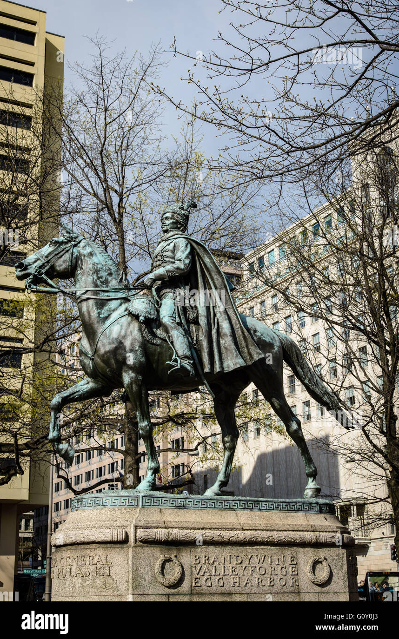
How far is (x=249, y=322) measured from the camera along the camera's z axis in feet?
36.8

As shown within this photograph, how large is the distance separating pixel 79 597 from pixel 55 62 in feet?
156

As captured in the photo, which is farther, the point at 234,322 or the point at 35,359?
the point at 35,359

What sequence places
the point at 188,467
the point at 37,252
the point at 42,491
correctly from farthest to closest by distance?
the point at 42,491, the point at 188,467, the point at 37,252

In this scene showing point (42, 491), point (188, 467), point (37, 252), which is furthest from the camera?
point (42, 491)

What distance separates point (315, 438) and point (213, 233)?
728 centimetres

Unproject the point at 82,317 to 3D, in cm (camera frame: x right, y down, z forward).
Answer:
(-166, -3, 1057)

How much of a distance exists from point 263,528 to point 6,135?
1467 centimetres

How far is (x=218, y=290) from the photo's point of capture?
11000 millimetres

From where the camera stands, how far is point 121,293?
10.8 meters

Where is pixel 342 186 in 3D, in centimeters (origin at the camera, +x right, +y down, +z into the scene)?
(355, -331, 1855)

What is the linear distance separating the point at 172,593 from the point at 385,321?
1123cm

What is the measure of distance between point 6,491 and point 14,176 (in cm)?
2632

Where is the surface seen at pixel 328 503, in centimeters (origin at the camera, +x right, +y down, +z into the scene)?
(187, 268, 1086)

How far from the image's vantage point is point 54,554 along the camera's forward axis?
32.0ft

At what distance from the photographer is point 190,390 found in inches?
451

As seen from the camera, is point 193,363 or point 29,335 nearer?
point 193,363

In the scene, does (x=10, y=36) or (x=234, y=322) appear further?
(x=10, y=36)

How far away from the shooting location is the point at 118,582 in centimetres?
877

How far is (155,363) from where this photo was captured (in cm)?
1042

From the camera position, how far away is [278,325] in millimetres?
57217

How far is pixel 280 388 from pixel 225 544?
273 cm

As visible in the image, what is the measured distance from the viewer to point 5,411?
22.9m
